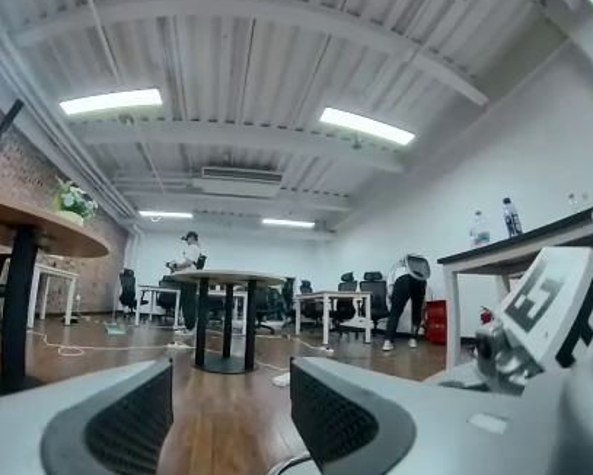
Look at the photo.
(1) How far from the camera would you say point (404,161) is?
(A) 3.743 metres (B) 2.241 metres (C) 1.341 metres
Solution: A
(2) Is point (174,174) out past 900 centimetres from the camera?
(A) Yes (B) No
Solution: B
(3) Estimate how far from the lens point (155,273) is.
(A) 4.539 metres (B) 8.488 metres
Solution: A
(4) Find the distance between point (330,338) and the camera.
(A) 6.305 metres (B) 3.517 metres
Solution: B
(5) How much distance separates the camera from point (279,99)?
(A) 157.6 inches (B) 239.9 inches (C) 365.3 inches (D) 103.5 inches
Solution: D
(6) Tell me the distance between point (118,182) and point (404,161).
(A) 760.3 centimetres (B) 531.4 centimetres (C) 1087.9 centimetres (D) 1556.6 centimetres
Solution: B
